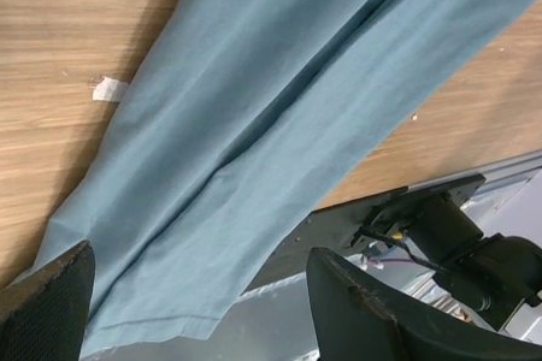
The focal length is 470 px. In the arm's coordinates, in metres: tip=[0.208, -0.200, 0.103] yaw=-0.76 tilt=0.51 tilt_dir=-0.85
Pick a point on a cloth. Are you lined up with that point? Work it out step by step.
Cloth: pixel (327, 13)
Where the gripper would land: (97, 79)
Offset right in the picture ≈ 0.104 m
Offset up in the picture ≈ 0.010 m
Picture right, in the arm's axes = (cos(yaw), sin(yaw)) = (cos(-0.76), sin(-0.76)) = (0.725, -0.689)
Picture up, in the arm's axes = (-sin(yaw), cos(yaw)) = (0.689, 0.725)
Move = offset right × picture right + offset up × picture up = 0.104 × (0.725, -0.689) + 0.010 × (0.689, 0.725) = (0.082, -0.064) m
New position = tip + move = (0.208, -0.200) + (0.082, -0.064) = (0.290, -0.264) m
Distance to move = √(0.082² + (-0.064)²) = 0.104 m
Lined up (within 0.02 m)? 0.104 ≥ 0.02, so no
